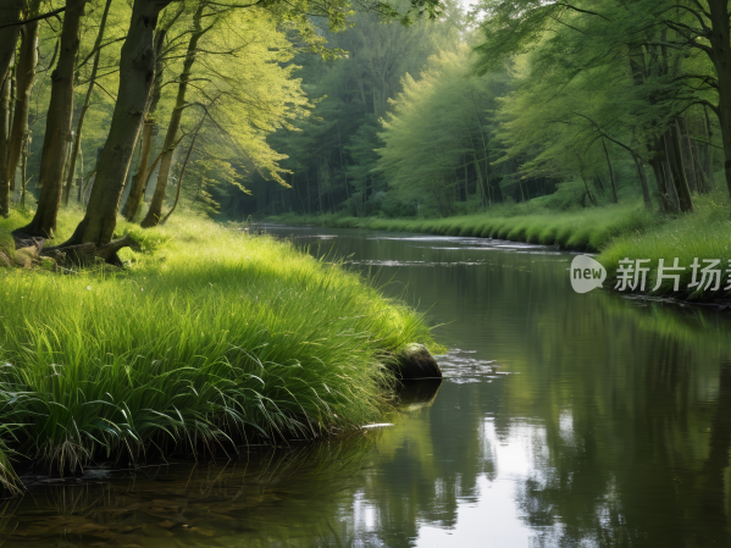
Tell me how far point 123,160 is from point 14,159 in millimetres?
5219

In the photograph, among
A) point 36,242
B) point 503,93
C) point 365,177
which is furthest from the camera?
point 365,177

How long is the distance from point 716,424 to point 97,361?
4192 mm

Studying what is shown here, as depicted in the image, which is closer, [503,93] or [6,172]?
[6,172]

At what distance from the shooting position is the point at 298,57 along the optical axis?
257ft

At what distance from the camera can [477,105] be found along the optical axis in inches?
1965

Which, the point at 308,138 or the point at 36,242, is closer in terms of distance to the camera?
the point at 36,242

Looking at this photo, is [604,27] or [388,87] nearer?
[604,27]

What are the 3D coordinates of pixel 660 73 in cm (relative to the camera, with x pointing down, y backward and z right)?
(-480, -1927, 708)

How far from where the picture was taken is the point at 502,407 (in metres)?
6.12

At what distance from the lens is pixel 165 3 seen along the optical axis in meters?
9.81

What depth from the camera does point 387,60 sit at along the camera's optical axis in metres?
68.5

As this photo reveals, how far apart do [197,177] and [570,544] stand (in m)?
30.7

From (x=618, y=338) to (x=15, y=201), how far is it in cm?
1334

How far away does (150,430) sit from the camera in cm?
454

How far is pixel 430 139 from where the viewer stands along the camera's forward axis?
51542 mm

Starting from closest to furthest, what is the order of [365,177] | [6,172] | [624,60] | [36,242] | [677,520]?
[677,520] < [36,242] < [6,172] < [624,60] < [365,177]

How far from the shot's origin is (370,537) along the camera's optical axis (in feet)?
11.9

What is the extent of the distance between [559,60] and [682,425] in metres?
14.0

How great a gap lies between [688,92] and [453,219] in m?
31.0

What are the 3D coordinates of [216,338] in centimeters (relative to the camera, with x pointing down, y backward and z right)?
(40, -499, -93)

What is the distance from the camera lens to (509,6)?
17.7 metres

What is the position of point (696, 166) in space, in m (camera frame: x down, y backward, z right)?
(-3.66, -27.45, 11.28)
